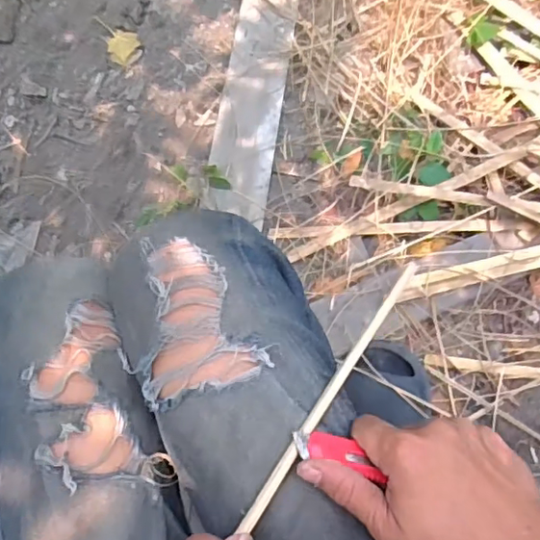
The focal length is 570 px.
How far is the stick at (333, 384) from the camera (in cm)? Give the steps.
Edge pixels: (411, 263), (241, 533)
Physical size ≈ 20.6 cm
Apparent size = sqrt((411 - 241)^2 + (533 - 263)^2) = 319 px
Depth = focal length * physical size / apparent size = 570 * 20.6 / 319 = 36.8 cm
